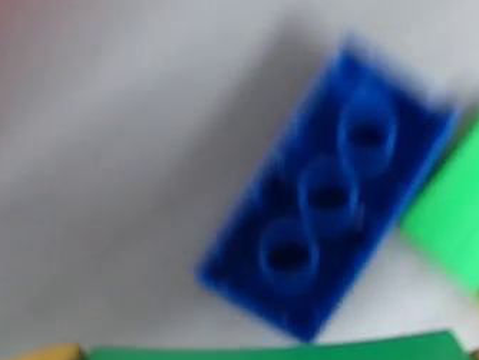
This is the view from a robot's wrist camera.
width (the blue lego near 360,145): 32 mm.
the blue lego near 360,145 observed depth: 137 mm.
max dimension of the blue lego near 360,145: 62 mm.
